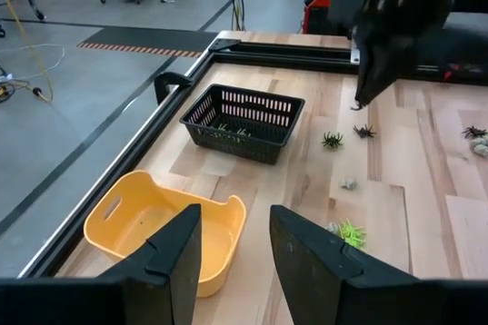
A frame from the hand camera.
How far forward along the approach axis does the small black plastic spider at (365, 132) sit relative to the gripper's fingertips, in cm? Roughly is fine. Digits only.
34

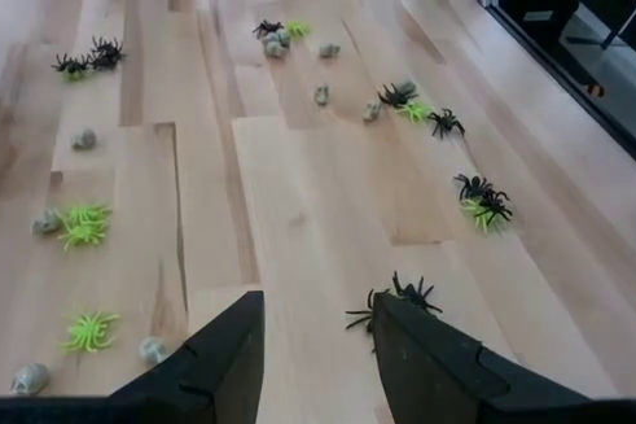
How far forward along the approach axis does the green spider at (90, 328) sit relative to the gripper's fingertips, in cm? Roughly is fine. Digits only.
10

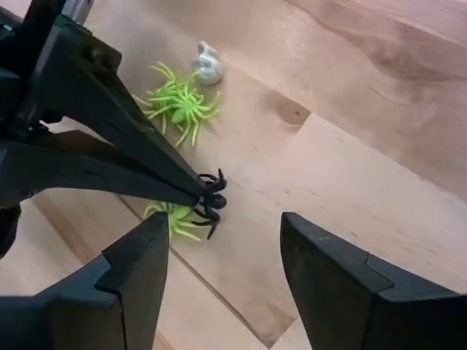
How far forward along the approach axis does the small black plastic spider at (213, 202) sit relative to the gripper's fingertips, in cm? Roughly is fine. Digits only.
3

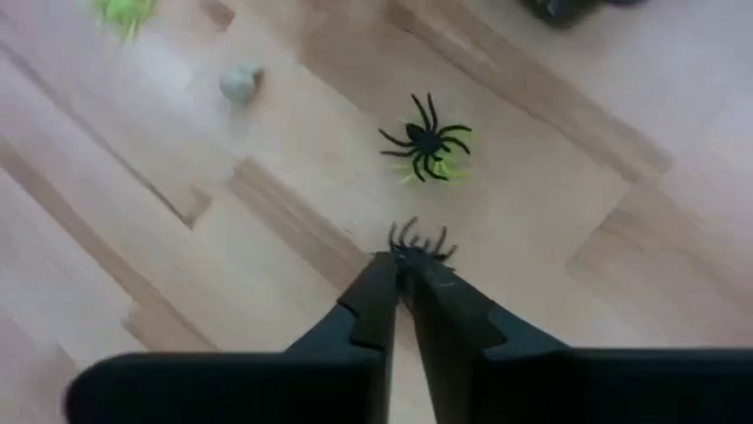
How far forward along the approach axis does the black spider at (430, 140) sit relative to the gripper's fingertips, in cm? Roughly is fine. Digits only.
5

